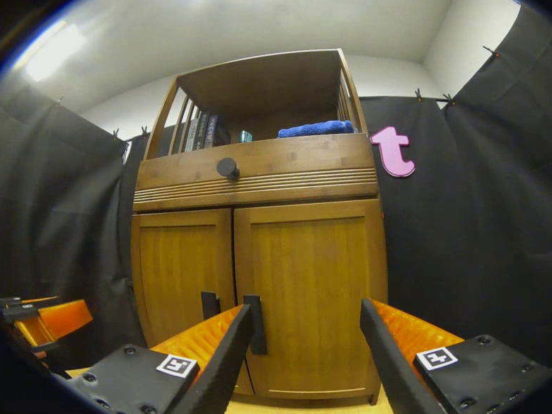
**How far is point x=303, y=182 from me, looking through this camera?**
Around 44.7 cm

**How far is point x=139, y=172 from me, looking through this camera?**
Around 55.1 cm

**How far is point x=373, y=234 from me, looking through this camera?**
Around 39.5 cm

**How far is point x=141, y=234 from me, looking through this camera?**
Around 49.5 cm

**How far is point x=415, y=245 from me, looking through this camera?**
Around 93.6 cm

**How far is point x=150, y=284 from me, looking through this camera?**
Around 46.4 cm

